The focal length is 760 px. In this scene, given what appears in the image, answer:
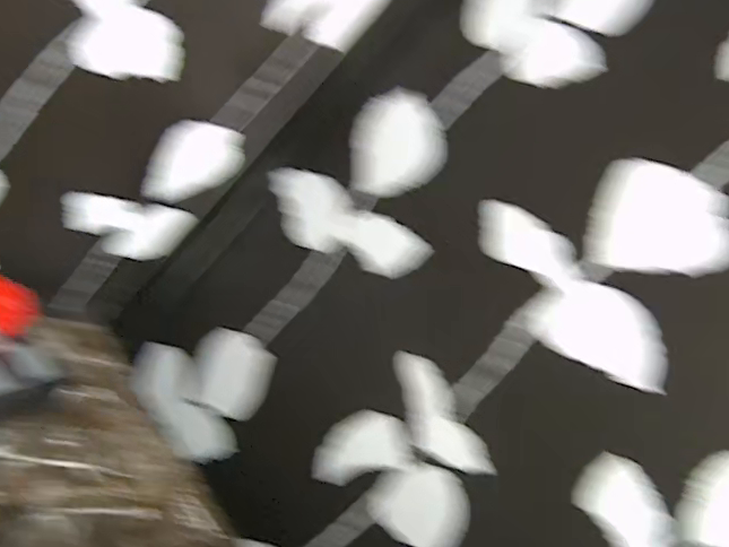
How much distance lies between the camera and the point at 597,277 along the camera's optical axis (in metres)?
0.727

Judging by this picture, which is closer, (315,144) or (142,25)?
(142,25)

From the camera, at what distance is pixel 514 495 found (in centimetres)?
72.4

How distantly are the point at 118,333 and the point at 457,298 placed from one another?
1.315ft

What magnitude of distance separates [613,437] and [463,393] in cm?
13.4

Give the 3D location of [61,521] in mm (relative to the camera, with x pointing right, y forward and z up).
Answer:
(-222, 523, -169)

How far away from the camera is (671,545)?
0.682m

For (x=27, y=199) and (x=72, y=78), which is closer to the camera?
(x=72, y=78)

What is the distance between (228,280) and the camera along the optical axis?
33.19 inches

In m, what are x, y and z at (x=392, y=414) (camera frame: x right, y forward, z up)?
(0.022, 0.766, -0.132)

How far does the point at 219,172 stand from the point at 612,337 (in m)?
0.420

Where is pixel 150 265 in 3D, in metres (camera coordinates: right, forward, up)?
(-0.249, 0.847, 0.009)

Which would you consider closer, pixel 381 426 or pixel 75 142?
pixel 75 142

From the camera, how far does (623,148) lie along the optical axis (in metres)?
0.734

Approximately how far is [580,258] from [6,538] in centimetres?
53.3

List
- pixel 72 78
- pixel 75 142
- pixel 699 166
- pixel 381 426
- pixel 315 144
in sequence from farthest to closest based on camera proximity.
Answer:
pixel 315 144
pixel 381 426
pixel 699 166
pixel 75 142
pixel 72 78

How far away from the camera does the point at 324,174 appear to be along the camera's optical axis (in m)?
0.823

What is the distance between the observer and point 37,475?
539 millimetres

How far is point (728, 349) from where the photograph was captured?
2.262 ft

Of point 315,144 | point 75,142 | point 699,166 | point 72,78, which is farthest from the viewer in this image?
point 315,144

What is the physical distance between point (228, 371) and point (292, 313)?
0.095 m

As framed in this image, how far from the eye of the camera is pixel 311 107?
0.843 meters

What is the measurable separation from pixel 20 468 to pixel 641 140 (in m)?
0.591
